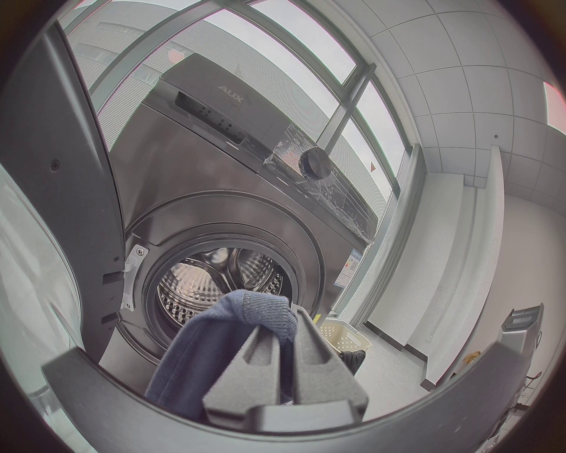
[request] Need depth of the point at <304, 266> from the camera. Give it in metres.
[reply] 0.323 metres
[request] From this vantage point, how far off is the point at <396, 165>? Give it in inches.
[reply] 74.3 inches
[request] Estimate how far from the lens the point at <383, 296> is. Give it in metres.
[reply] 1.877 metres
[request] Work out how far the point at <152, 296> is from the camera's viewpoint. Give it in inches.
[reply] 7.6 inches
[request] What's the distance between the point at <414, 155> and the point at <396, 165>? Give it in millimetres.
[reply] 370 millimetres
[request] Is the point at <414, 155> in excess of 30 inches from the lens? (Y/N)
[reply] Y
